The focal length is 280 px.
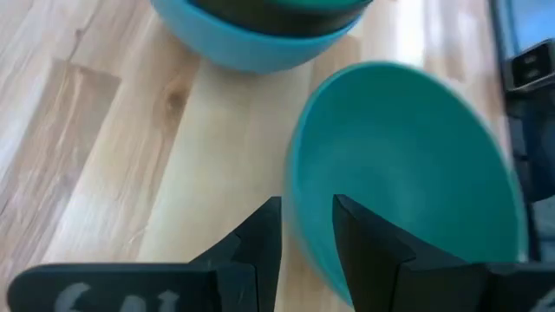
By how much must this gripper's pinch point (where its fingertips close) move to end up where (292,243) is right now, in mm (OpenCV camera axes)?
(-2, 39, 81)

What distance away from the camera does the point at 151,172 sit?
0.176 metres

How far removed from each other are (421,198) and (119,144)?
216 mm

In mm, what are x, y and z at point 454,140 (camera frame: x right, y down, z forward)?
(124, -13, 199)

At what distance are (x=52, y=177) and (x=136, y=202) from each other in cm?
4.7

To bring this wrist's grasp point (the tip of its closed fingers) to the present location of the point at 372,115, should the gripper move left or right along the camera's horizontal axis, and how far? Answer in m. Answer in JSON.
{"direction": "right", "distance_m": 0.056}

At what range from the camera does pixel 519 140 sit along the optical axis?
30.6 centimetres

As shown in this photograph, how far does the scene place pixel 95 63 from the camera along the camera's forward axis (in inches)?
7.30

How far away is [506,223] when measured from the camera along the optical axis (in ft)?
0.575

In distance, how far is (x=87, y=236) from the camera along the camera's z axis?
0.506ft

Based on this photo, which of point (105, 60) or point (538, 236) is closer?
point (105, 60)

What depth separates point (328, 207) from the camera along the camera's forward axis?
199 mm

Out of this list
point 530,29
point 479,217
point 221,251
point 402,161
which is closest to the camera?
point 221,251

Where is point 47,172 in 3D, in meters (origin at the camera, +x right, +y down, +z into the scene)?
(-0.132, 0.007, 0.157)

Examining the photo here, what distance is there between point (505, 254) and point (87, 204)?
248 millimetres

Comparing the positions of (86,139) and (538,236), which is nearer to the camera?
(86,139)

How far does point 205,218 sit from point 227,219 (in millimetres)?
14

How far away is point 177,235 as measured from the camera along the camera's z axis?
17.0 cm

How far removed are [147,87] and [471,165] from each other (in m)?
0.231

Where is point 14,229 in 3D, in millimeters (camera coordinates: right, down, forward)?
(-139, 37, 145)

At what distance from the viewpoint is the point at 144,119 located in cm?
18.5

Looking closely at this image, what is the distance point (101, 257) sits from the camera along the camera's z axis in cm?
15.4

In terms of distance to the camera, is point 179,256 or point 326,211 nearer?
point 179,256

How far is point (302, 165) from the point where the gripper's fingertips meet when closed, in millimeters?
84

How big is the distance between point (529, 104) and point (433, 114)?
19.5cm

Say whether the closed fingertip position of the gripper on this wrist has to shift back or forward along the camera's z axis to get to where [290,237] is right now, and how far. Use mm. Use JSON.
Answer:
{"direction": "forward", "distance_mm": 81}

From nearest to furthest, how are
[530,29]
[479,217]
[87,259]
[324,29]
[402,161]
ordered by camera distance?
[324,29] < [87,259] < [479,217] < [402,161] < [530,29]
